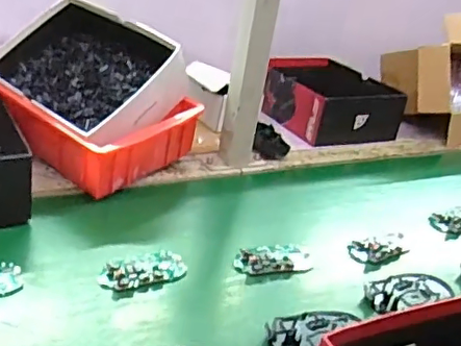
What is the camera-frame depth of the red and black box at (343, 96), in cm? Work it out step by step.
Edges: (264, 83), (398, 127)
Physical size across the line of sight ≈ 26.1 cm
Size in the image = √((398 - 264)² + (127 - 83)²) = 141 px
Focal length ≈ 580 px
Depth = focal length · physical size / size in the image = 580 · 26.1 / 141 = 107.4 cm
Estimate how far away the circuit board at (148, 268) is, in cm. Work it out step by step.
Edges: (96, 280), (184, 262)
Physical size across the line of sight ≈ 9.9 cm
Size in the image = √((184 - 96)² + (280 - 262)²) = 90 px
Depth = focal length · physical size / size in the image = 580 · 9.9 / 90 = 63.8 cm
